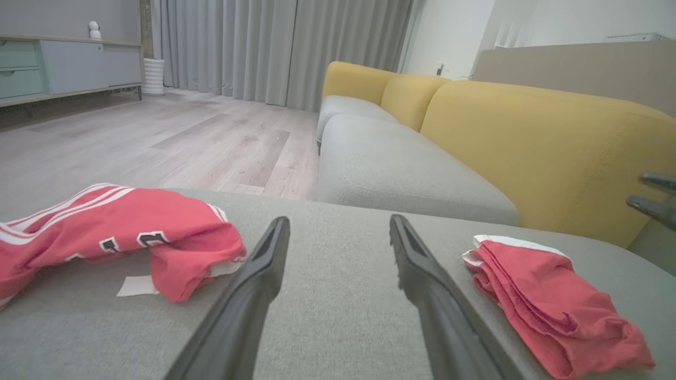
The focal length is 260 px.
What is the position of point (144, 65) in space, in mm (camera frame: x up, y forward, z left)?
(1370, 2497, 1926)

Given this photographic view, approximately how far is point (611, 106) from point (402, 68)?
2.96 metres

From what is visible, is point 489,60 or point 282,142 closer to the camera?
point 489,60

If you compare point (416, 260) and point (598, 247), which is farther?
point (598, 247)

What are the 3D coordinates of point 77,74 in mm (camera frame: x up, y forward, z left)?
(883, 1681, 1801)

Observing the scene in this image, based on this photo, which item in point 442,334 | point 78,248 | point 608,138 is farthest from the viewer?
point 608,138

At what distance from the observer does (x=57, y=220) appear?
228 mm

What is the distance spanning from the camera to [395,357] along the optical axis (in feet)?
0.72

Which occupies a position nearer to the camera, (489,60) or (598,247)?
(598,247)

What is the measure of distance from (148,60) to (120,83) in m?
0.59

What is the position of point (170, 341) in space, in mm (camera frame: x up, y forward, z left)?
(-112, 202, 134)

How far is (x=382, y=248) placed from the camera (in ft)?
1.17

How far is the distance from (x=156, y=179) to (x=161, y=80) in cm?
225.4

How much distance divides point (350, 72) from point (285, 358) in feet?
9.40

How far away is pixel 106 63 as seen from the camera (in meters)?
1.92

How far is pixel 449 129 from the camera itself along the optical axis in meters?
1.32

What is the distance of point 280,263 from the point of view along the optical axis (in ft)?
0.29

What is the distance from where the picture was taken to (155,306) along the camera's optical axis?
0.740 feet

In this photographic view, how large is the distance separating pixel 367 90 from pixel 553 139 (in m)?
2.25

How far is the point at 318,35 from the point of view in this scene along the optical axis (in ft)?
10.66

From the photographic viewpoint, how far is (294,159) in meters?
1.75

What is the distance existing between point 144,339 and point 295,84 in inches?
146.79

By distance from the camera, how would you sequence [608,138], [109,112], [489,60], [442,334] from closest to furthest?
[442,334] → [608,138] → [489,60] → [109,112]
